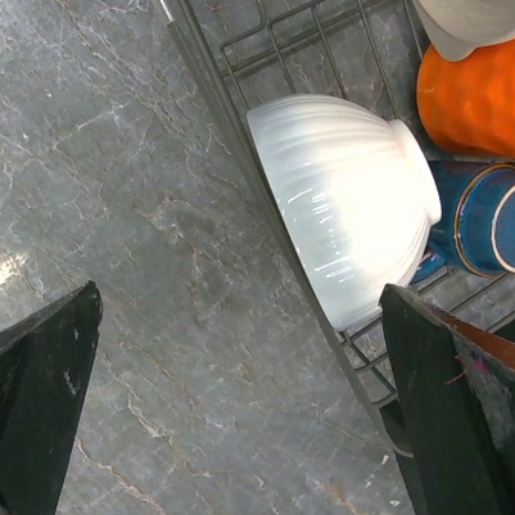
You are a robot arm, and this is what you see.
### If this photo were mirrored side-to-side, on which side of centre would the dark blue mug be: right or left?
a. left
b. right
a.

### To bring the dark blue mug and the gripper together by moving only the gripper, which way should it go in the camera view: left or right?
a. right
b. left
a.

